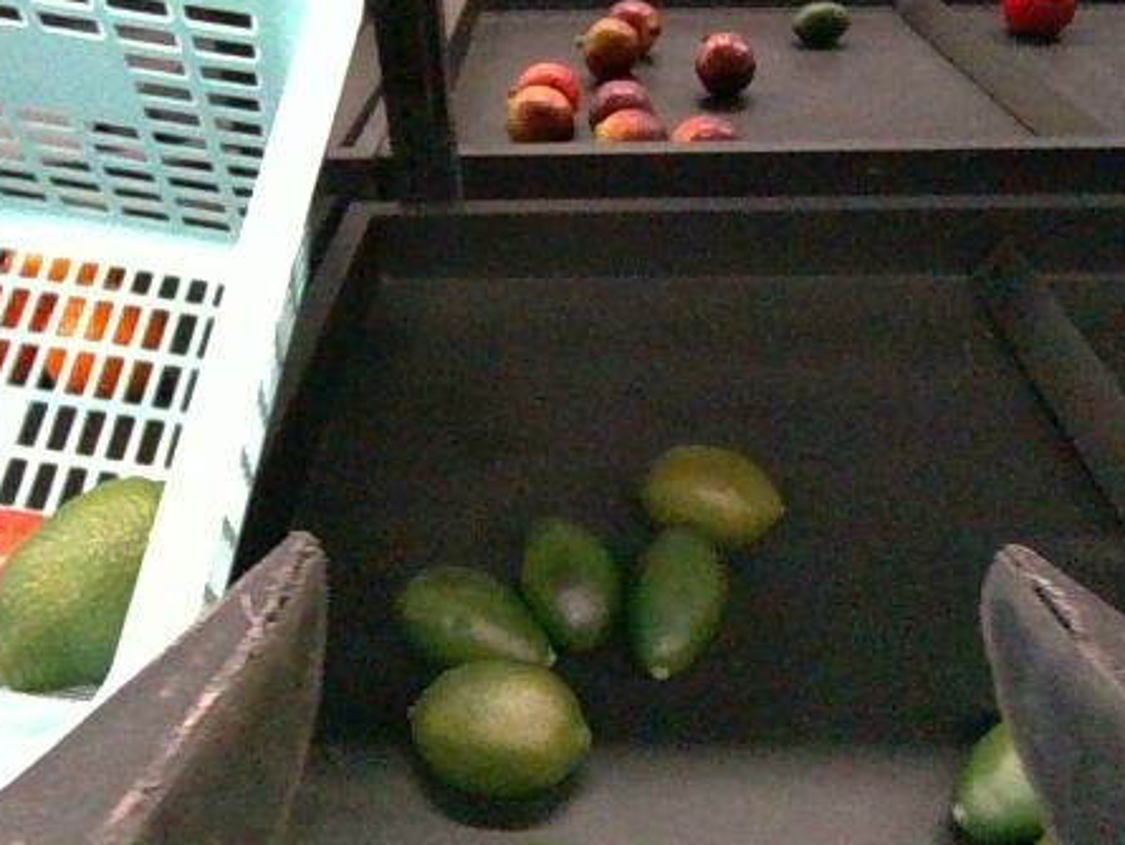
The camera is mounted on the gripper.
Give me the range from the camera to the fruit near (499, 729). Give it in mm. 500 mm
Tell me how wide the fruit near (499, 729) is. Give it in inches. 3.5 in
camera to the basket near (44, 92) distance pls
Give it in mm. 421 mm
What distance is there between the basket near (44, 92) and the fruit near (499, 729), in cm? 36.0 cm
